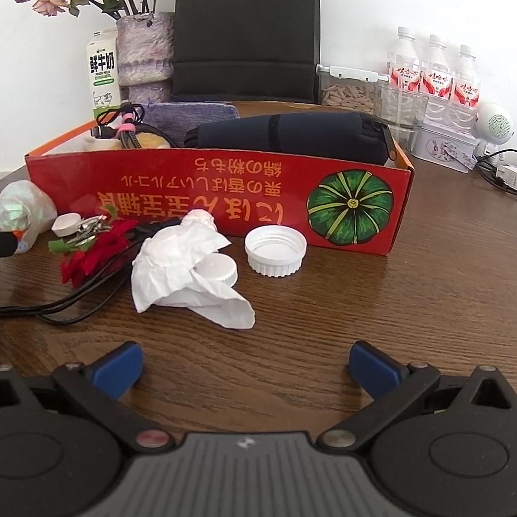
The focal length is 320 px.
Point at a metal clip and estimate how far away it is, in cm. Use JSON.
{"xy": [88, 229], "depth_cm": 18.7}
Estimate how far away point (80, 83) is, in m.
0.654
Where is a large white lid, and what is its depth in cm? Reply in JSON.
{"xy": [274, 250], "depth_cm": 20.9}
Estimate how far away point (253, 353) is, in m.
0.161
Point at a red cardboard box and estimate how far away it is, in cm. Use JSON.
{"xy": [228, 193], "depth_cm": 21.9}
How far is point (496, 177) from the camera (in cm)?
40.0
